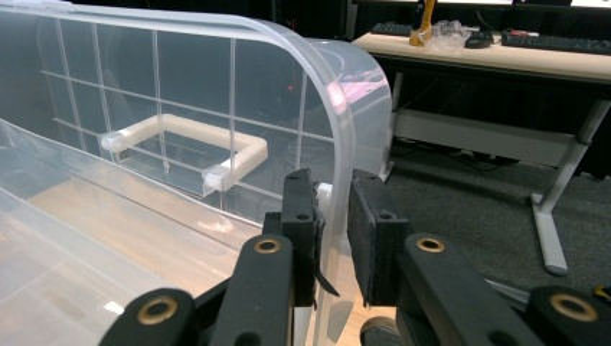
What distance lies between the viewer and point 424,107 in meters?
1.60

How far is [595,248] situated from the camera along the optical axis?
1.25 metres

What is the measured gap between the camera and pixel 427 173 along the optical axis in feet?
5.58

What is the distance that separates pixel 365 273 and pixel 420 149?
193.9 cm

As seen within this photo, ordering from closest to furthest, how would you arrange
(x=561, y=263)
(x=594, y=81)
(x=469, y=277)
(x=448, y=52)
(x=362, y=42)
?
(x=469, y=277)
(x=594, y=81)
(x=448, y=52)
(x=362, y=42)
(x=561, y=263)

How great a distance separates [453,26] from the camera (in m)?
0.97

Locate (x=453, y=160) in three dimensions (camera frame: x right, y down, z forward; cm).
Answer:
(85.7, -7.0, 180.6)

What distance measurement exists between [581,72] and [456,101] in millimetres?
787

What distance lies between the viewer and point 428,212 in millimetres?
1437

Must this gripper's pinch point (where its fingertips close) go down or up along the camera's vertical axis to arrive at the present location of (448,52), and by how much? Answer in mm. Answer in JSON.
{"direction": "up", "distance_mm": 367}

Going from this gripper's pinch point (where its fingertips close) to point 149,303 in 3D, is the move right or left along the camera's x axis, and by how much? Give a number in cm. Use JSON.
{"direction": "left", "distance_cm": 3.7}

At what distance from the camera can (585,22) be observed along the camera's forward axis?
1129 mm

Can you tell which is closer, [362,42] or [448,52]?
[448,52]

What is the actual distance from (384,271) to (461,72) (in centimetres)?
91.8

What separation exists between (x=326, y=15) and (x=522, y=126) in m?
1.04

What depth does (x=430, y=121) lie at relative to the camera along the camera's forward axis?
4.747 ft

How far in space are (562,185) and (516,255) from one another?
0.38 metres

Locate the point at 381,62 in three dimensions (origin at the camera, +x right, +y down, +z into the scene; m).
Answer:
(0.221, -0.320, 0.908)

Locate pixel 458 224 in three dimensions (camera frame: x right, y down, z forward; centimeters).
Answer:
(67.7, 22.6, 137.1)

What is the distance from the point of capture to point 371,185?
0.308 feet

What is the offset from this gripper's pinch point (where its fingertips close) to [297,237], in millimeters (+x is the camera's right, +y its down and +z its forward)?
(-11, 10, -34)

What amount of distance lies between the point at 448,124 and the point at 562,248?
26.45 inches

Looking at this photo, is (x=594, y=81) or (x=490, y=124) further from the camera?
(x=490, y=124)

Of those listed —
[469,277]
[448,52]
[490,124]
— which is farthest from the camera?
[490,124]

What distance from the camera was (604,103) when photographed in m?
1.14

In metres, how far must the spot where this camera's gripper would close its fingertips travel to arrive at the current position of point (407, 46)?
1.02

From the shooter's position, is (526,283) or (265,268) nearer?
(265,268)
